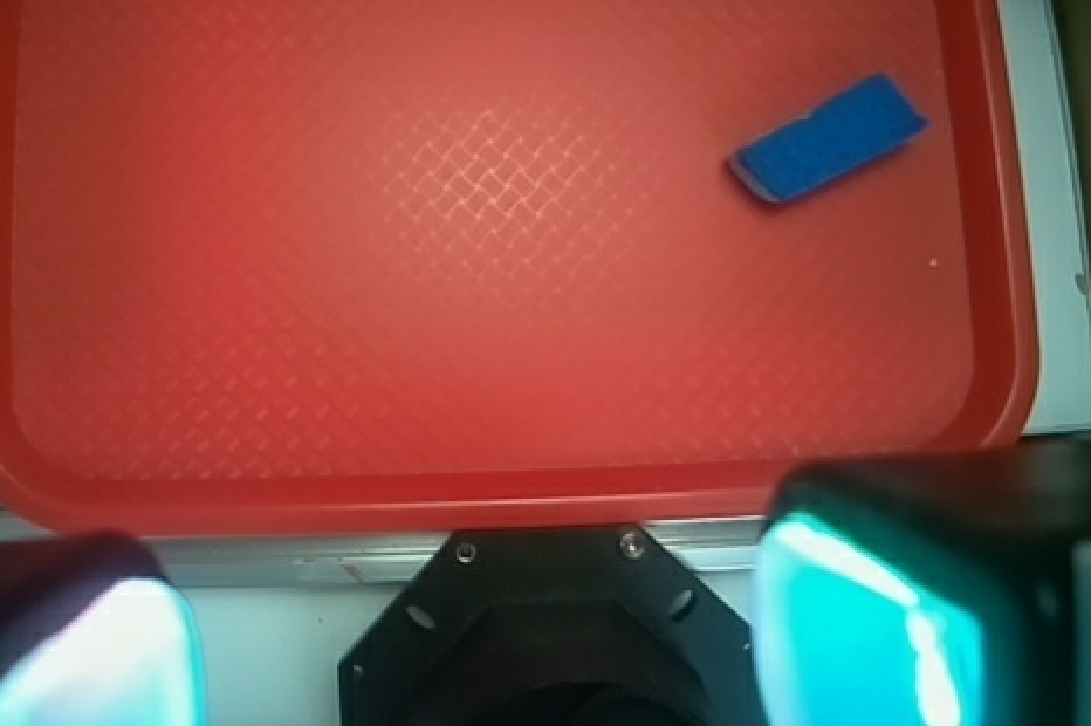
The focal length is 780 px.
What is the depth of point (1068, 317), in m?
0.31
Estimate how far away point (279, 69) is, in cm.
30.6
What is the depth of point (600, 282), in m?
0.30
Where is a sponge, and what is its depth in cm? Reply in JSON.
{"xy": [867, 120], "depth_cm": 30.3}
